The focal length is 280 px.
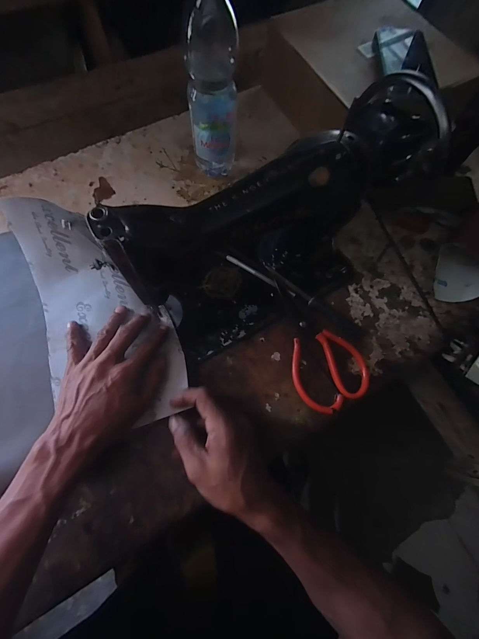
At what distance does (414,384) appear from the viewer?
49.0cm

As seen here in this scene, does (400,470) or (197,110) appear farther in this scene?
(400,470)

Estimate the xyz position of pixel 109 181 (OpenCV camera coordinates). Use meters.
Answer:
(-0.216, -0.230, 0.460)

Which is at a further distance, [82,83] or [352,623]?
[82,83]

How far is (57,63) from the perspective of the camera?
1.703ft

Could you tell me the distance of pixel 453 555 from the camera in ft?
3.233

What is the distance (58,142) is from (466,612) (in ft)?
5.893

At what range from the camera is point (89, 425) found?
0.927 feet

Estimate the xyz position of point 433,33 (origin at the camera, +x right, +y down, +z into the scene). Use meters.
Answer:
(0.322, -0.476, 0.460)

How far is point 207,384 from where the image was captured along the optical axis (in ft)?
1.183

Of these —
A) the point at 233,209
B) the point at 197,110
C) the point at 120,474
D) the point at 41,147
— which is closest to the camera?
the point at 233,209

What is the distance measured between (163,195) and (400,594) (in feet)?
4.627

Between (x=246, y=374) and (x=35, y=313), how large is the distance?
292mm

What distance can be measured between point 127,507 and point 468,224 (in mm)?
594

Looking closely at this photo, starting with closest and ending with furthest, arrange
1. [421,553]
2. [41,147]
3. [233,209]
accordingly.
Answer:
[233,209]
[41,147]
[421,553]

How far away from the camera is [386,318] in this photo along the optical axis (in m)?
0.409

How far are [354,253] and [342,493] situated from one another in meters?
0.980

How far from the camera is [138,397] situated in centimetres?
31.8

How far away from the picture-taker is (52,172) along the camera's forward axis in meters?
0.462

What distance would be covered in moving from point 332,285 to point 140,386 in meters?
0.305

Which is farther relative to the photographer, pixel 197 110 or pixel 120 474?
pixel 197 110

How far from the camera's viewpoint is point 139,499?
0.319m

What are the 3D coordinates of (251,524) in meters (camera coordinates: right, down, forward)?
(0.012, 0.197, 0.266)
